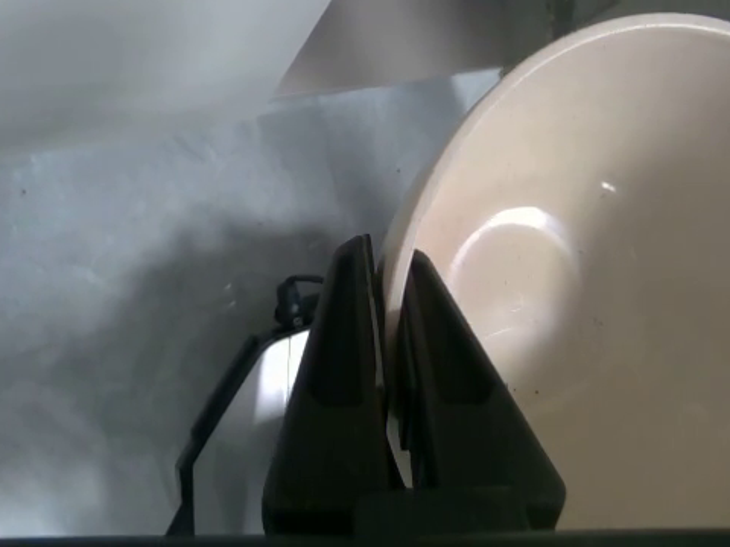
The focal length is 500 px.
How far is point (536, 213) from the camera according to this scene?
0.171 meters

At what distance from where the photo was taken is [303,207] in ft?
2.438

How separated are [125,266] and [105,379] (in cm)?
15.8

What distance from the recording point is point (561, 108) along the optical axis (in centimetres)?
14.0

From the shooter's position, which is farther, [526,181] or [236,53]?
[236,53]

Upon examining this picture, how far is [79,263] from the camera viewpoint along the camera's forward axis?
24.85 inches

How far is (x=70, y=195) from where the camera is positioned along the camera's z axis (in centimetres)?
62.0

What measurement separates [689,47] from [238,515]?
519 mm

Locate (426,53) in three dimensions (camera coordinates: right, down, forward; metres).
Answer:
(0.082, -0.296, 0.674)

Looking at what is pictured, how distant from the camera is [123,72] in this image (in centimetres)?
35.7

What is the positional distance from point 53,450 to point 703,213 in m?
0.763

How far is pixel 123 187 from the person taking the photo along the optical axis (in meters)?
0.644

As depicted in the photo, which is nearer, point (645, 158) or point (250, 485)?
point (645, 158)

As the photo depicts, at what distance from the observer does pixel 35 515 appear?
0.637 metres

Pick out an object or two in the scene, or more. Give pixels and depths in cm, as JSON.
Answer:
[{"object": "bowl", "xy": [606, 274], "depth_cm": 17.5}]

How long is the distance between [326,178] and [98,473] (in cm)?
53.7

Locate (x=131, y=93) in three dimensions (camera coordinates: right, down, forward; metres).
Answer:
(-0.196, -0.152, 0.408)
